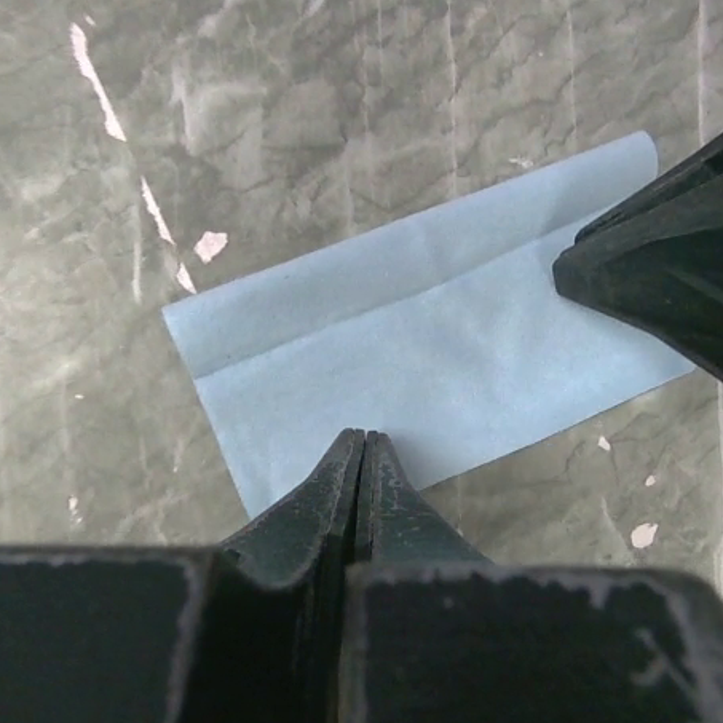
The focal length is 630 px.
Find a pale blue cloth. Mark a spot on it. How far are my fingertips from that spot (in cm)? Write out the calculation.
Where the fingertips would meet: pixel (397, 450), depth ≈ 14.9 cm
Pale blue cloth: pixel (423, 331), depth ≈ 16.5 cm
Forward = object depth − fingertip depth = 16.5 − 14.9 = 1.6 cm
Right of the fingertips ≈ 0.7 cm
Down from the fingertips ≈ -2.9 cm
Straight-line distance = √(forward² + right² + down²) = √(1.6² + 0.7² + (-2.9)²) = 3.4 cm
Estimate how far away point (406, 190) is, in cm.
16.6
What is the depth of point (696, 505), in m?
0.178
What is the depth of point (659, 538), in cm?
17.6
